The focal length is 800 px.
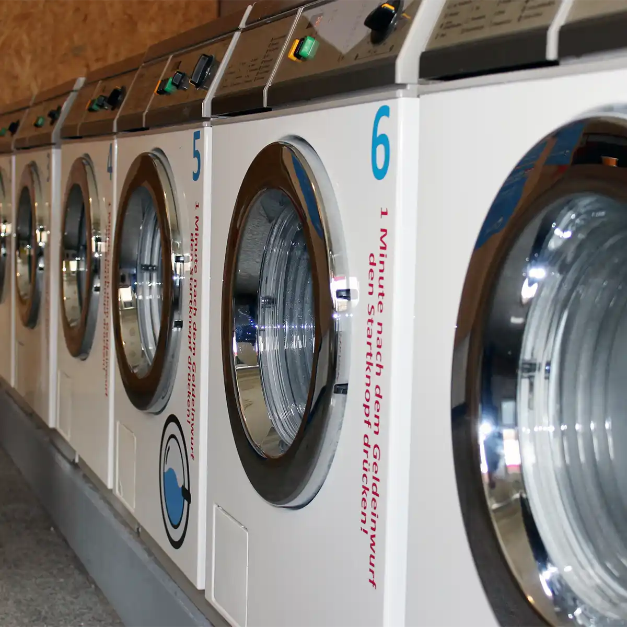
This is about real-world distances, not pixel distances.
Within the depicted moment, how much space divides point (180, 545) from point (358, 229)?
87 centimetres

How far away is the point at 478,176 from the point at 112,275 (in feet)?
4.15

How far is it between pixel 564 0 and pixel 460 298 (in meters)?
0.30

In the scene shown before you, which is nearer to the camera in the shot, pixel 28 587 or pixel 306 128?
pixel 306 128

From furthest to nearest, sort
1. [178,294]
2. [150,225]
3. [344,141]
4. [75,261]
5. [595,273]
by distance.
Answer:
[75,261], [150,225], [178,294], [344,141], [595,273]

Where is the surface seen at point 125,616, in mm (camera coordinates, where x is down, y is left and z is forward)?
(693, 430, 1829)

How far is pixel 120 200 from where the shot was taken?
1840 mm

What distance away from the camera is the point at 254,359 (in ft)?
4.40

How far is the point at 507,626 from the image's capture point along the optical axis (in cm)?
76

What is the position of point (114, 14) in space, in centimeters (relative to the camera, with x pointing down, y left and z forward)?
(-127, 85, 340)

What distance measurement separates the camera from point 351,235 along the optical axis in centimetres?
100

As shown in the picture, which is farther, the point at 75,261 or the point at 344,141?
the point at 75,261

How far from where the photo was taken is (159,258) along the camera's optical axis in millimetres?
1874

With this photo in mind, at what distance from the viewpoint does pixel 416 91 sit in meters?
0.91

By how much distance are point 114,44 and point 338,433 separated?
113 inches

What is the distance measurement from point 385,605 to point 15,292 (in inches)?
90.4

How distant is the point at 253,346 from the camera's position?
4.42ft

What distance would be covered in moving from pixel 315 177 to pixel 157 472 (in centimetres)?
88

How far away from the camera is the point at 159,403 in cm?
164

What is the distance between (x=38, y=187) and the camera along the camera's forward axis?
262 cm

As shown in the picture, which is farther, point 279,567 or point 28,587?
point 28,587

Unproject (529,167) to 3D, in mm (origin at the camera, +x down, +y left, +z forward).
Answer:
(-134, -198, 735)

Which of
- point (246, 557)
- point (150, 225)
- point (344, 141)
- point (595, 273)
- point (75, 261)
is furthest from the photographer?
point (75, 261)
